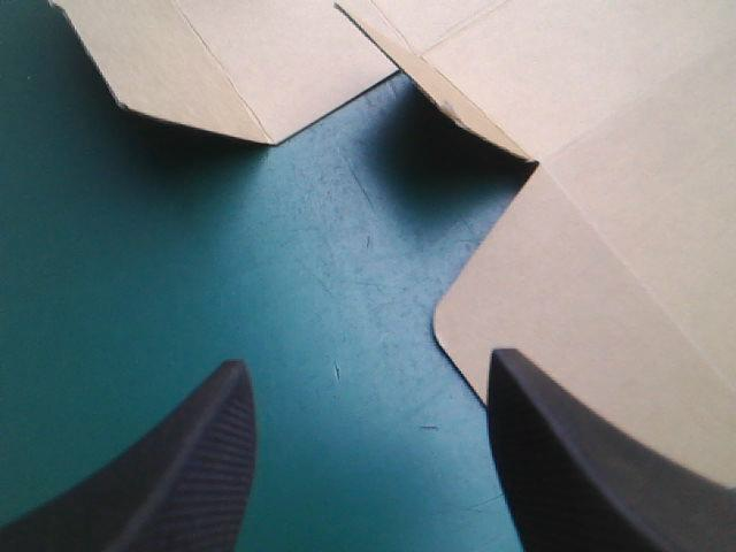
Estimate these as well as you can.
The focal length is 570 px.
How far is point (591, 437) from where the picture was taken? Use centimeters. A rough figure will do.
roughly 8 cm
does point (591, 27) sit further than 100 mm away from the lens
yes
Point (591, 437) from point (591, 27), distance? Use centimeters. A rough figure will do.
roughly 32 cm
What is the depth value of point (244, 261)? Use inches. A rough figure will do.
roughly 12 in
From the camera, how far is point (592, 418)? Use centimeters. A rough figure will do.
roughly 9 cm
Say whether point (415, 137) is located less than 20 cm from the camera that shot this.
no
